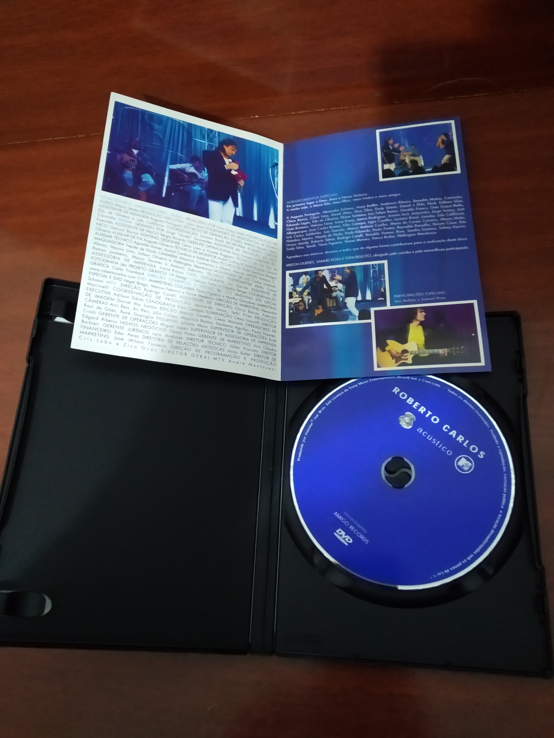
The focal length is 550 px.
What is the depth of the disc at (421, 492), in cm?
30.5
